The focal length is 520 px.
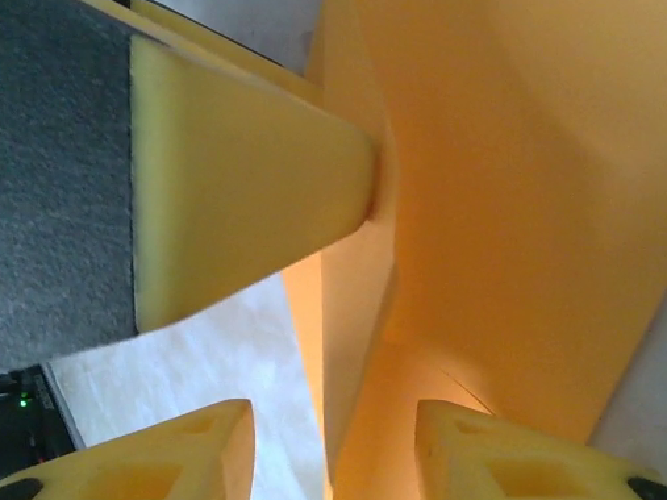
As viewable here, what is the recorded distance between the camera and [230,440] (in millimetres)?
77

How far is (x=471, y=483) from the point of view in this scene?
64mm

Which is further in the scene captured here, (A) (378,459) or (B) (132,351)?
(B) (132,351)

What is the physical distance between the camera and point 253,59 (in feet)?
0.376

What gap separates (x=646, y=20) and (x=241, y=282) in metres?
0.069

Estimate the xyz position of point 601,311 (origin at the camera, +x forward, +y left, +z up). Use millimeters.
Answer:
(84, -43, -10)

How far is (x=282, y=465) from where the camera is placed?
162 millimetres

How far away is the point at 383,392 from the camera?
11.9 cm

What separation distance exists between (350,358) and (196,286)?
0.058 metres

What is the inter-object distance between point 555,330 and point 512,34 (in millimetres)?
52

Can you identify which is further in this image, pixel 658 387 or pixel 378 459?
pixel 378 459

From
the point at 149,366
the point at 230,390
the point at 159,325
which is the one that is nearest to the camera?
the point at 159,325

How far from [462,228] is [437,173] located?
0.041 ft

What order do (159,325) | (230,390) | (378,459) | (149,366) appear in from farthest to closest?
(149,366) > (230,390) > (378,459) > (159,325)

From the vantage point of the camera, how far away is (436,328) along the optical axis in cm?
10.9

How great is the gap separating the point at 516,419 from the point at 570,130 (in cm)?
5.3

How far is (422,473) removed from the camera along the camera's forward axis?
90mm

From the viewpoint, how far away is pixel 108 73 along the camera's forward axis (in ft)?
0.178

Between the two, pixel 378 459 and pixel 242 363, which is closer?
pixel 378 459

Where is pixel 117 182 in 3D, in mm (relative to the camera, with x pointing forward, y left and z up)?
(58, 24, 8)

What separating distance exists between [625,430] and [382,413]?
5.1cm

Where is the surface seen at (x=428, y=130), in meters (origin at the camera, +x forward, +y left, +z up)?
(0.105, -0.019, 0.024)

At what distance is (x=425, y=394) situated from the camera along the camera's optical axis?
111mm
